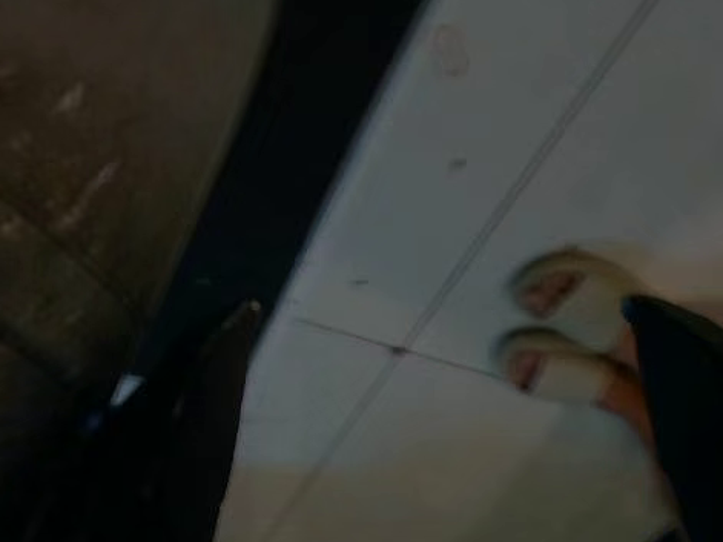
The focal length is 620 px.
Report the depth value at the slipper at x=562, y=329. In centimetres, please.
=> 80.4
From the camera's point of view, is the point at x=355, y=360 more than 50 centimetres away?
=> Yes.
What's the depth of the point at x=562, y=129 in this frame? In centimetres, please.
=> 64.4
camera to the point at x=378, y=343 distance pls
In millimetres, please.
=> 837
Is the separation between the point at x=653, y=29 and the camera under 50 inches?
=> Yes.
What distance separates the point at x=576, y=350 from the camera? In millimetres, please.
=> 825
